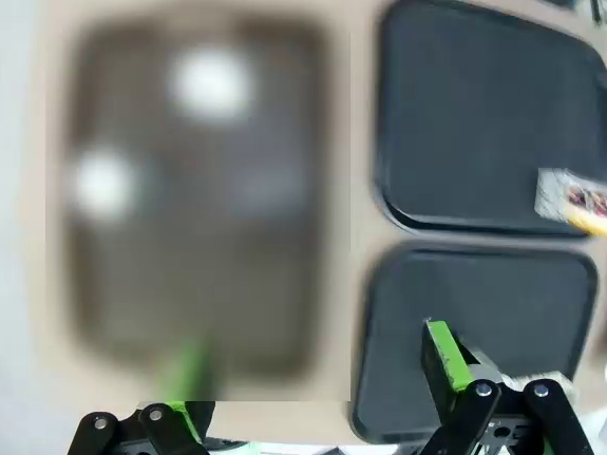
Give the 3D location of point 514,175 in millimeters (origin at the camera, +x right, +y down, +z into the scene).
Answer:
(243, -59, 392)

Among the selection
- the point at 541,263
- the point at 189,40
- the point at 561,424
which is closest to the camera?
the point at 561,424

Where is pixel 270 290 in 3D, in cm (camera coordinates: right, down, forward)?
(-3.5, 6.7, 40.3)

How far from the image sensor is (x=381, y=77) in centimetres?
37.2

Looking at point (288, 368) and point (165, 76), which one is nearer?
point (165, 76)

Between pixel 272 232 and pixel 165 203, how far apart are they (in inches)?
4.65

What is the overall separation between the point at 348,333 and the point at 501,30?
0.396 meters

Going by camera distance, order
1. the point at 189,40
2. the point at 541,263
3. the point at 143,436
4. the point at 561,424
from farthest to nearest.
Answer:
the point at 541,263 → the point at 189,40 → the point at 143,436 → the point at 561,424

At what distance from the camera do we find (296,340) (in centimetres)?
41.3

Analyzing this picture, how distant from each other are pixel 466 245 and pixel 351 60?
9.31 inches

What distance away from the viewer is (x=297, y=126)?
1.237ft

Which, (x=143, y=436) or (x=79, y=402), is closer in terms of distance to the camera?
(x=143, y=436)

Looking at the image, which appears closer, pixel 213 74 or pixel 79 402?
pixel 213 74

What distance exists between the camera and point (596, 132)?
0.384 meters

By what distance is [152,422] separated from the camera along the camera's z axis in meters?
0.095

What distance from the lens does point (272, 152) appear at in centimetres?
38.0

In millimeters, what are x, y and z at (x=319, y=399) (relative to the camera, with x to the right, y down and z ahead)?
(19, 207, 429)

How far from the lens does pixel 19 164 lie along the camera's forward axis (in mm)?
373

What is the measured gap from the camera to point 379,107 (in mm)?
377

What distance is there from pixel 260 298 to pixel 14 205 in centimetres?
33.1

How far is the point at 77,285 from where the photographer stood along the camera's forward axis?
397mm

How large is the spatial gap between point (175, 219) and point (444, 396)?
1.122ft

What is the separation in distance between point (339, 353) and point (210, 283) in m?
0.164
